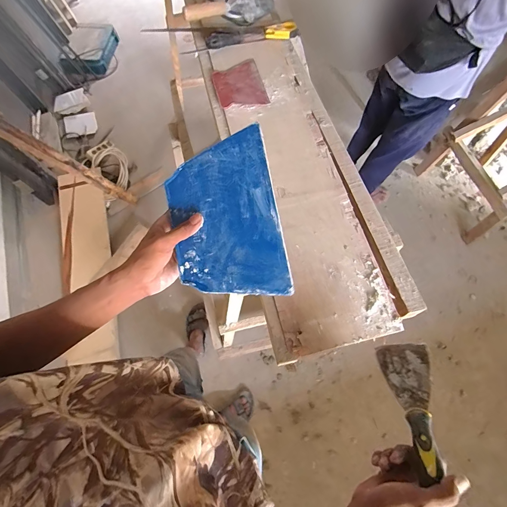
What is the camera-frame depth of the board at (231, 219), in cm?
39.2
